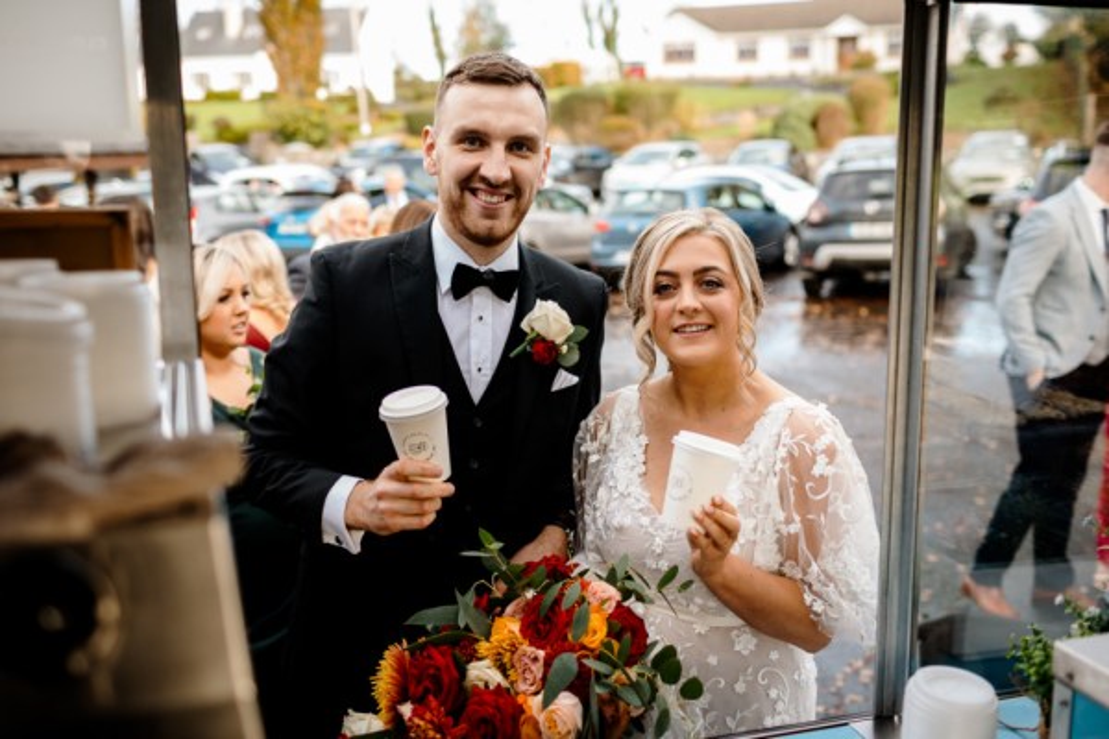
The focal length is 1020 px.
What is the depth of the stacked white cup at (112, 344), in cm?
70.9
